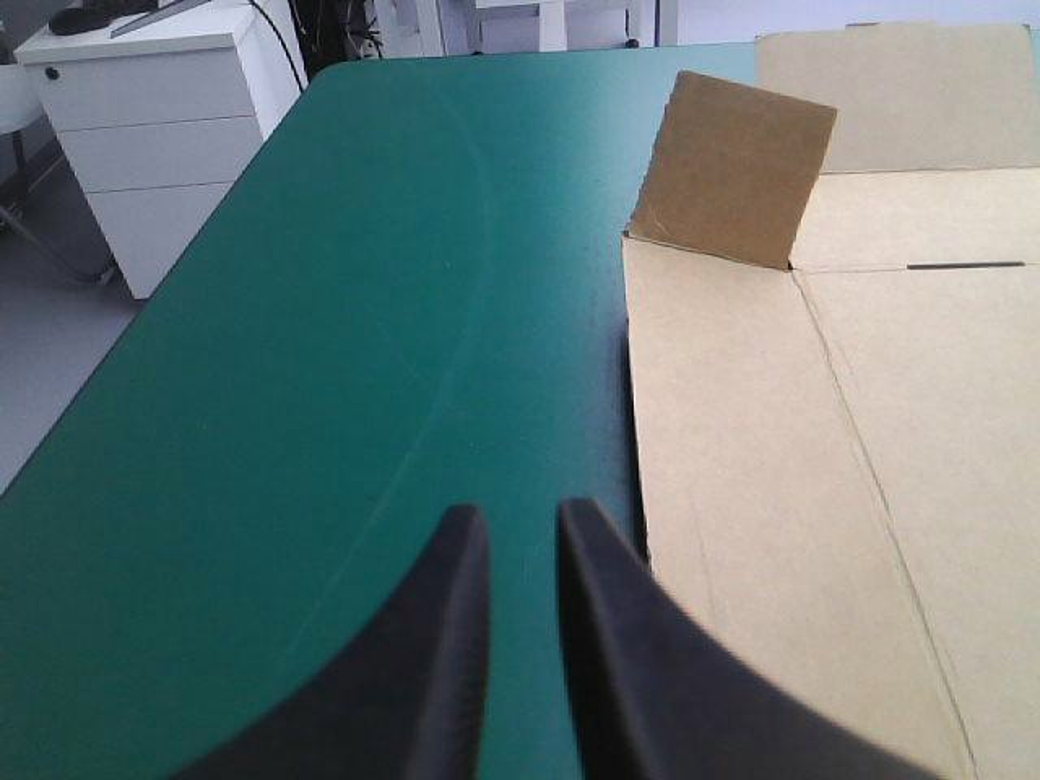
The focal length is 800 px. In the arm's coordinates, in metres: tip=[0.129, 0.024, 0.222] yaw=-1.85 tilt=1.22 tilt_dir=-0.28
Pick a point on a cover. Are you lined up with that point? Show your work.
Cover: pixel (736, 171)
Where the gripper would land if it went straight down: below the picture
Gap right in the picture ≈ 0.118 m
Gap up in the picture ≈ 0.306 m
Picture right, in the arm's axes = (cos(yaw), sin(yaw)) = (cos(-1.85), sin(-1.85)) = (-0.276, -0.961)
Picture up, in the arm's axes = (-sin(yaw), cos(yaw)) = (0.961, -0.276)
Move = gap right * picture right + gap up * picture up = 0.118 * (-0.276, -0.961) + 0.306 * (0.961, -0.276) = (0.261, -0.198) m
New position = tip + move = (0.129, 0.024) + (0.261, -0.198) = (0.390, -0.174) m
Distance to move = sqrt(0.261^2 + (-0.198)^2) = 0.328 m
Lined up (within 0.02 m)? 0.328 >= 0.02, so no
